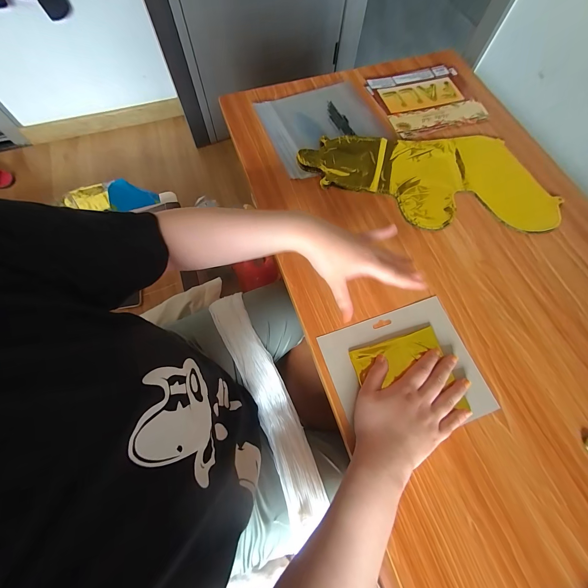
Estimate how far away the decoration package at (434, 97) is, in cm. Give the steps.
Endpoints: (366, 81), (488, 117)
Real size ~ 25.9 cm
Size in pixels = sqrt((488 - 366)**2 + (117 - 81)**2) = 127 px
Focal length ~ 270 px
Distance = focal length * real size / size in pixels = 270 * 25.9 / 127 = 55.1 cm
